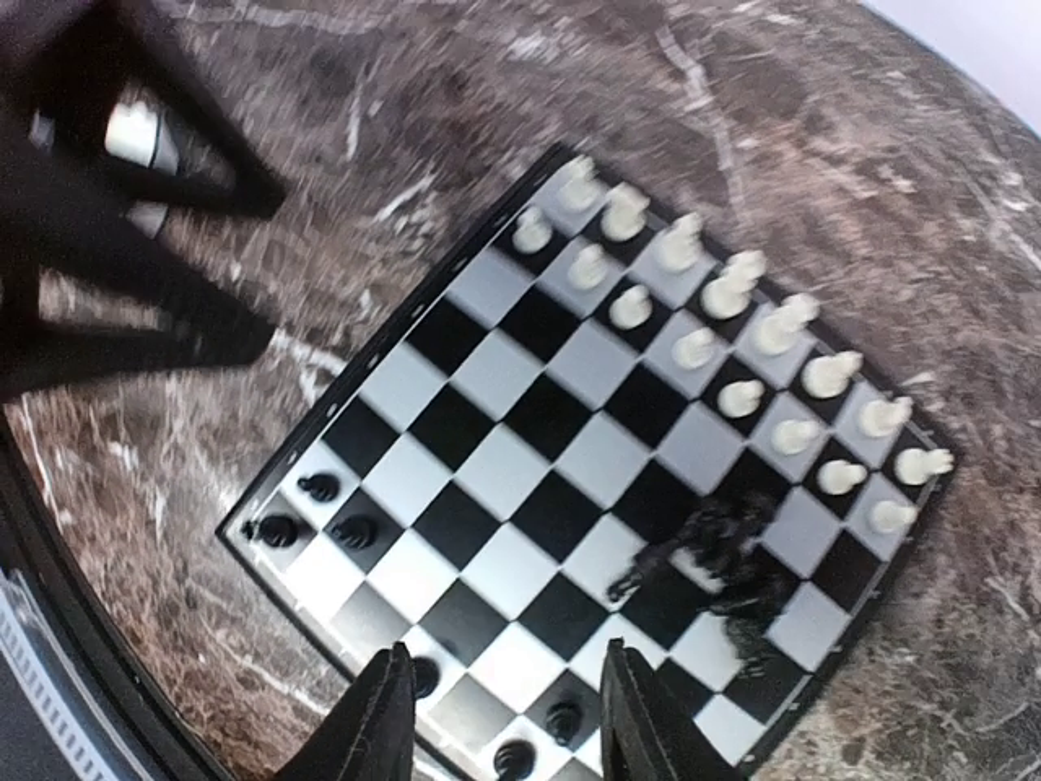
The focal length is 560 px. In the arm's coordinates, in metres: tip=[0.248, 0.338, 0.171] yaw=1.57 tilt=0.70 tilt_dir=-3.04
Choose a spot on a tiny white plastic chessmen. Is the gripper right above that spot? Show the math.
Tiny white plastic chessmen: at (880, 418)
Where the gripper would land: (537, 592)
Offset right in the image ≈ 0.163 m
Offset up in the image ≈ 0.069 m
Image right, in the arm's axes = (cos(yaw), sin(yaw)) = (cos(1.57), sin(1.57)) = (0.001, 1.000)
Image up, in the arm's axes = (-sin(yaw), cos(yaw)) = (-1.000, 0.001)
Move = offset right × image right + offset up × image up = 0.163 × (0.001, 1.000) + 0.069 × (-1.000, 0.001) = (-0.069, 0.163) m
Goal = tip + move = (0.248, 0.338) + (-0.069, 0.163) = (0.179, 0.501) m
Length of the move = √((-0.069)² + 0.163²) = 0.177 m
Lined up (within 0.02 m)? 0.177 ≥ 0.02, so no
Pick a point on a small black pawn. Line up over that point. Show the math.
Small black pawn: at (514, 757)
Where the gripper would land: (537, 592)
Offset right in the image ≈ -0.009 m
Offset up in the image ≈ -0.076 m
Image right, in the arm's axes = (cos(yaw), sin(yaw)) = (cos(1.57), sin(1.57)) = (0.001, 1.000)
Image up, in the arm's axes = (-sin(yaw), cos(yaw)) = (-1.000, 0.001)
Move = offset right × image right + offset up × image up = -0.009 × (0.001, 1.000) + (-0.076) × (-1.000, 0.001) = (0.076, -0.009) m
Goal = tip + move = (0.248, 0.338) + (0.076, -0.009) = (0.324, 0.329) m
Length of the move = √(0.076² + (-0.009)²) = 0.077 m
Lined up before moving (within 0.02 m)? 0.077 ≥ 0.02, so no
